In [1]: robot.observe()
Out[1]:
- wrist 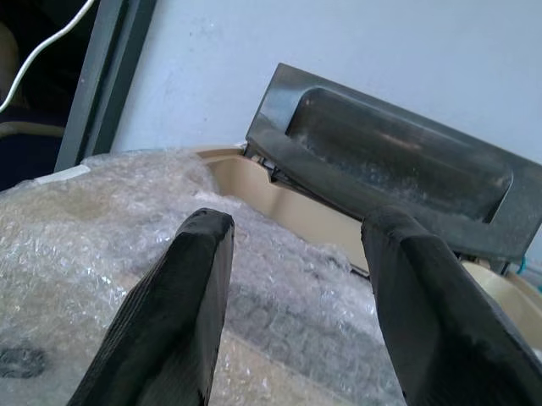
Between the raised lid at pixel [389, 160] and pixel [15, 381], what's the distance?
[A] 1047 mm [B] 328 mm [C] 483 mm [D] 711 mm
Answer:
[C] 483 mm
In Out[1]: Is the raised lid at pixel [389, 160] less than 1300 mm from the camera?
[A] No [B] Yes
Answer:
[B] Yes
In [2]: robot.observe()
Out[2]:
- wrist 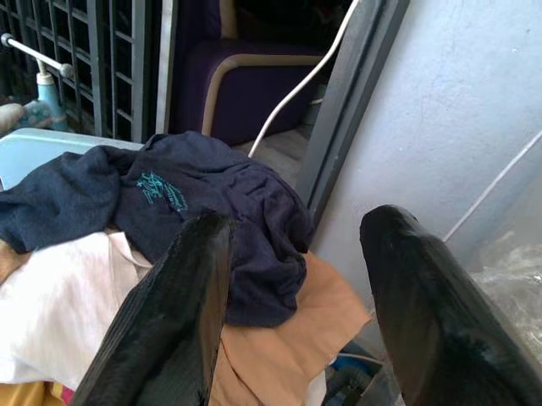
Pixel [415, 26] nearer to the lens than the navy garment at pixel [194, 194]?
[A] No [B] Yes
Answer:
[A] No
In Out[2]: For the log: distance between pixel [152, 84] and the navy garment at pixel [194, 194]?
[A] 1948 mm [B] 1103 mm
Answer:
[B] 1103 mm
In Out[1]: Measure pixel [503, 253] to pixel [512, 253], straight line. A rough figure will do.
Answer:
10 mm.
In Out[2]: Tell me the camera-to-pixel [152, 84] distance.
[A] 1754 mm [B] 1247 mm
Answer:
[B] 1247 mm
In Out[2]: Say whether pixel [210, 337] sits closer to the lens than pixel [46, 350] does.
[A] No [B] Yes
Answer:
[B] Yes
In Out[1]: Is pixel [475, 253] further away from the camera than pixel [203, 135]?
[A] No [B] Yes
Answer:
[A] No
